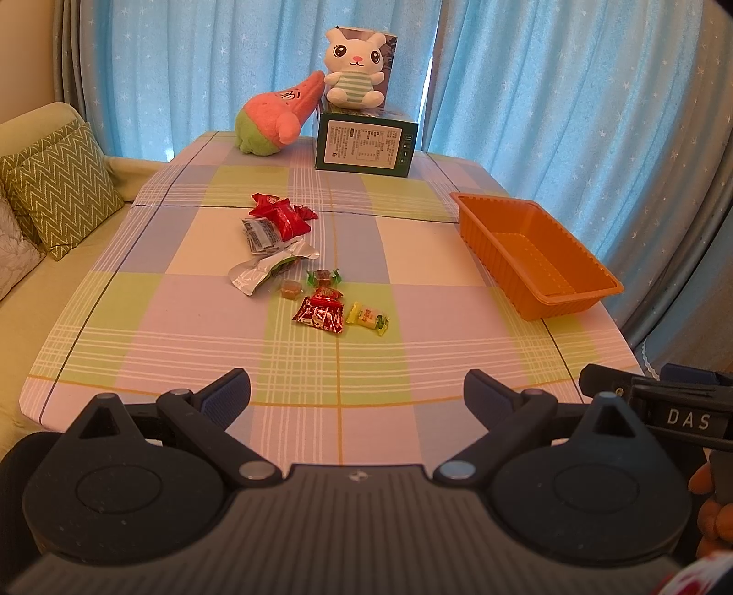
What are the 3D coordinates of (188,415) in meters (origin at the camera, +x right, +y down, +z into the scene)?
(-0.045, 0.033, 0.078)

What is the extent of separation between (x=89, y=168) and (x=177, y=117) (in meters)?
0.38

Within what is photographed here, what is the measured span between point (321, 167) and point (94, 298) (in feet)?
1.63

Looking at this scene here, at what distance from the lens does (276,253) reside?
424 millimetres

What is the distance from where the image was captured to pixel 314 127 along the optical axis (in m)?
0.79

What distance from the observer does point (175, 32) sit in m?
0.79

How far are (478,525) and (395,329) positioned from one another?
339 millimetres

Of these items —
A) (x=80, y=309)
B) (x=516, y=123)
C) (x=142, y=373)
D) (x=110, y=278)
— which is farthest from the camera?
(x=516, y=123)

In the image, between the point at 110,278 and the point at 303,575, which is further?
the point at 110,278

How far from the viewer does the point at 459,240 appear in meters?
0.55

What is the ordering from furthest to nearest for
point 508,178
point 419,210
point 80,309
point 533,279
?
1. point 508,178
2. point 419,210
3. point 533,279
4. point 80,309

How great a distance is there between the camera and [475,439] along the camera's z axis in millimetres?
288

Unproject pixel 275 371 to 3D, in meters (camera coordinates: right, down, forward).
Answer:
(-0.079, 0.079, 0.316)

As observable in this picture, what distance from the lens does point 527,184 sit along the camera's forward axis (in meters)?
0.96

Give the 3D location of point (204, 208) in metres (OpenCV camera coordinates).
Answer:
(-0.249, -0.132, 0.508)

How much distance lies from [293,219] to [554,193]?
92.7 cm

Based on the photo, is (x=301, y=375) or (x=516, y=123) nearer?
(x=301, y=375)

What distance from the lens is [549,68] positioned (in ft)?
2.36

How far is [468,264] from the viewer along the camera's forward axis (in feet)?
1.65

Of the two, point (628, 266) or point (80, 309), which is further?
point (628, 266)

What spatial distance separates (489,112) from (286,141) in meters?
0.61

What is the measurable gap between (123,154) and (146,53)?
462mm

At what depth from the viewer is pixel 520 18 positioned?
24.98 inches
